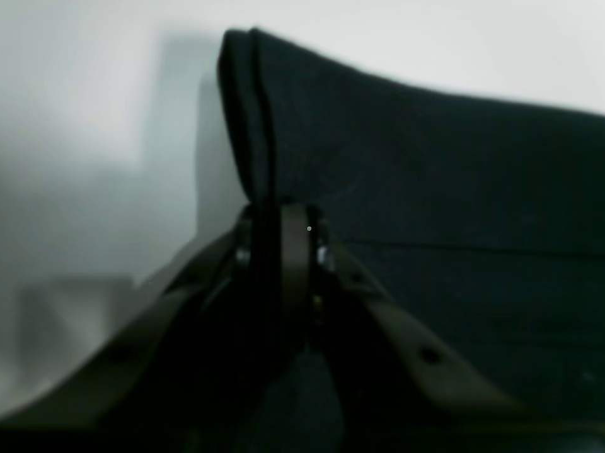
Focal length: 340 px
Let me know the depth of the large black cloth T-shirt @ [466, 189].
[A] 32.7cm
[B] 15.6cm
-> B
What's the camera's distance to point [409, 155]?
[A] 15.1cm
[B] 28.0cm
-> A
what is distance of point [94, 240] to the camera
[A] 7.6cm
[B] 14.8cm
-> B
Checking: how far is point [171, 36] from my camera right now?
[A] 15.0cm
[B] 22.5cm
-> A
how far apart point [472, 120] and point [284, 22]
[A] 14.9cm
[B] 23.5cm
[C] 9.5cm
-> C
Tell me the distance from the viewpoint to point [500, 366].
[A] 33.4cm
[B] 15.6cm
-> B
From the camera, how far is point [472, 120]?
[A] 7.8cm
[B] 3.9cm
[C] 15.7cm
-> C
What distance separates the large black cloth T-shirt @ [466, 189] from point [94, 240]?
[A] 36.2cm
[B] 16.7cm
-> B
